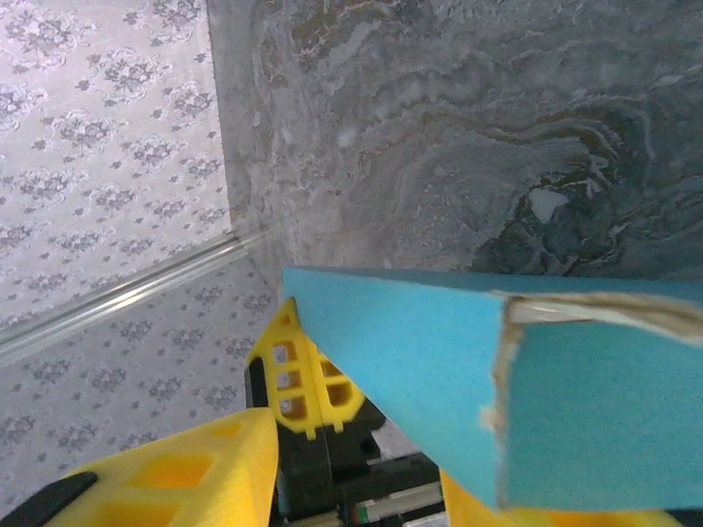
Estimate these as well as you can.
**What's the camera depth reading for the spot at pixel (129, 239)?
[a] 96 centimeters
[b] 45 centimeters
[c] 31 centimeters
[d] 66 centimeters**
[d]

**If you measured straight from the spot at pixel (543, 160) to the spot at pixel (607, 213) with a ruler, what would you get? Measure in centimeters. Roughly is fine.**
4 centimeters

**dist the spot at pixel (655, 63) to the spot at pixel (129, 239)?
[a] 68 centimeters
[b] 47 centimeters**
[a]

